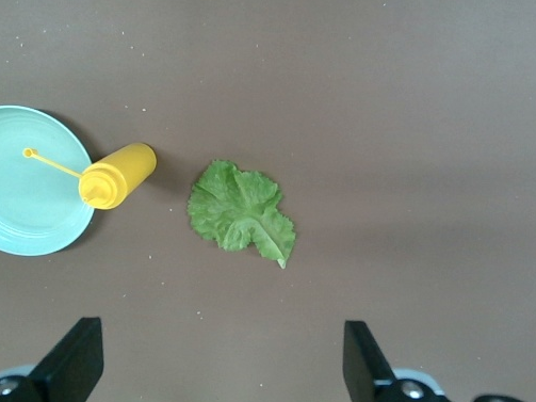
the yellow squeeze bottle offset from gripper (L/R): left 120 mm
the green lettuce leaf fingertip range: 383 mm
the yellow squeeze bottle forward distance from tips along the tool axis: 250 mm
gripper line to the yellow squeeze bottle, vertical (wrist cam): up 34 mm
